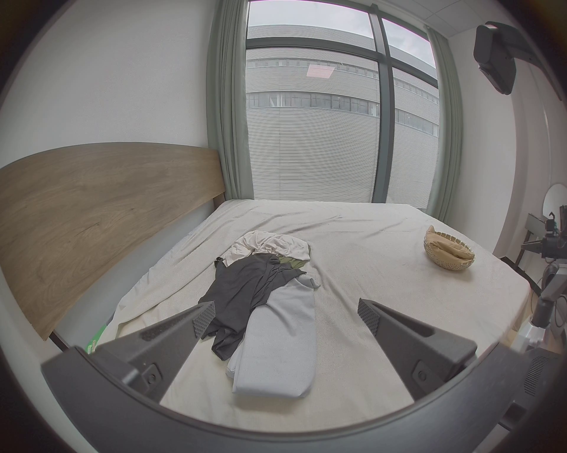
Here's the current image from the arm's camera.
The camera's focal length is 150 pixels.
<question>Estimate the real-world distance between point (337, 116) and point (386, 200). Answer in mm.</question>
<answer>1007</answer>
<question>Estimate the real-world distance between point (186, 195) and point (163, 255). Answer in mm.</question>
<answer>365</answer>
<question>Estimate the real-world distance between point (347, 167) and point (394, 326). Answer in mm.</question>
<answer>1651</answer>
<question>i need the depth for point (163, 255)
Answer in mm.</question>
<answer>603</answer>
